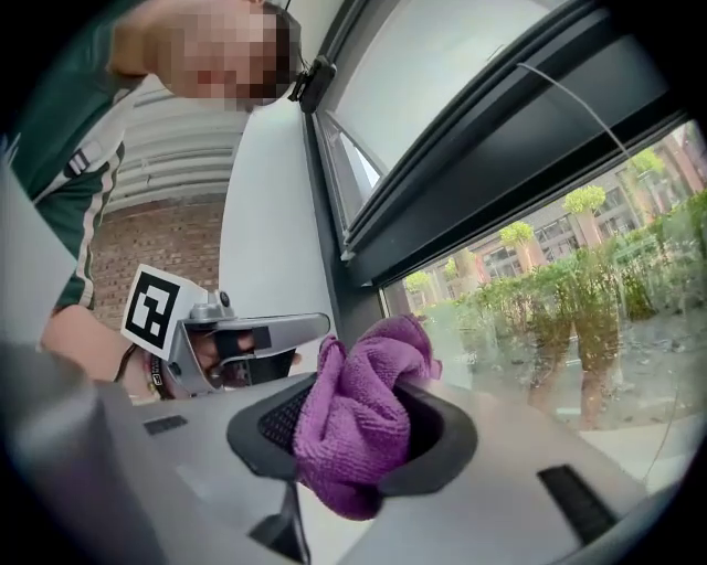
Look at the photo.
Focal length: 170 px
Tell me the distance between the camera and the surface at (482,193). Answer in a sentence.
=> The surface at (482,193) lies at roughly 13.6 cm from the camera.
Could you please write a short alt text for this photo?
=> A gripper holds a purple cloth beside a window while a person in a green and white top holds another device.
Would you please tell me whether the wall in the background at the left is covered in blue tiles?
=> No, the wall in the background at the left is brown brick.
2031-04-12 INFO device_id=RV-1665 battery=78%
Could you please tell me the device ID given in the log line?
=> RV-1665
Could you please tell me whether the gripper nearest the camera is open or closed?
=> Closed around something
